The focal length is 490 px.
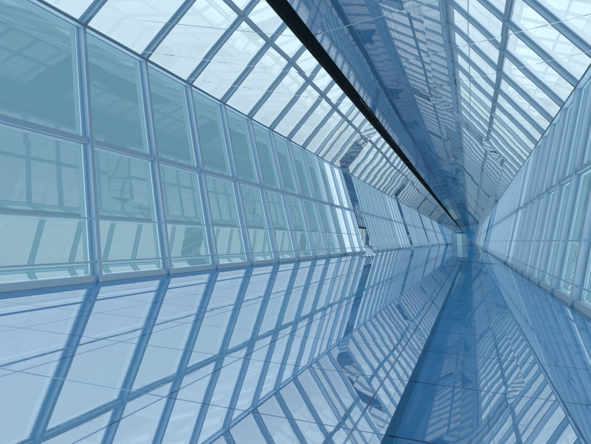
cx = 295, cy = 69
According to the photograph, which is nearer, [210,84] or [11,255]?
[210,84]

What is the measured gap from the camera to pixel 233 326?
14.9 ft

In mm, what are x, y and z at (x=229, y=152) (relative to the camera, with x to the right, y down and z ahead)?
(-1923, 2424, 14222)

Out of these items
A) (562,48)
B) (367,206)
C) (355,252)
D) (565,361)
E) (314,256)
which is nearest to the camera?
(565,361)

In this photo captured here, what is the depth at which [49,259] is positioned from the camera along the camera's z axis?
1693 inches

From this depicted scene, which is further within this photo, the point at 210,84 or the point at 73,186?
the point at 73,186

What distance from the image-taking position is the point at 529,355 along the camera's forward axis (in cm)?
393

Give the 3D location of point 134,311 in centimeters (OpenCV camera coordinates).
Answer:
(-169, 253, 512)

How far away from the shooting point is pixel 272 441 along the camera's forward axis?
2.09 metres

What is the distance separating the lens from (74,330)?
4080mm

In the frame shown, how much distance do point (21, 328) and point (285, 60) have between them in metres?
5.42

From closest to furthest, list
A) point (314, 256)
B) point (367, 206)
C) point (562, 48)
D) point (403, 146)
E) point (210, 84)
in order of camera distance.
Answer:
point (562, 48) < point (210, 84) < point (403, 146) < point (314, 256) < point (367, 206)

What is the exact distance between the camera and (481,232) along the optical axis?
37.9m

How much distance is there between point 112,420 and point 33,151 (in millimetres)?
51879

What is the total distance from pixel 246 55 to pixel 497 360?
615 cm

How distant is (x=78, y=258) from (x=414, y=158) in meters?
35.5

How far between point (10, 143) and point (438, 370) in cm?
5395

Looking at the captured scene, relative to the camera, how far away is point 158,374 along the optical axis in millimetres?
2958

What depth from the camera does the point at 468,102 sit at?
38.1 ft

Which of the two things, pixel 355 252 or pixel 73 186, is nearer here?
pixel 355 252

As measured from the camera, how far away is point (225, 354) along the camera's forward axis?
138 inches

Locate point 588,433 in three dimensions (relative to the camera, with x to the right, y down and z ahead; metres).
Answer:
(1.41, 1.74, 2.34)

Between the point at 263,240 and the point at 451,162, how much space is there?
1688 cm
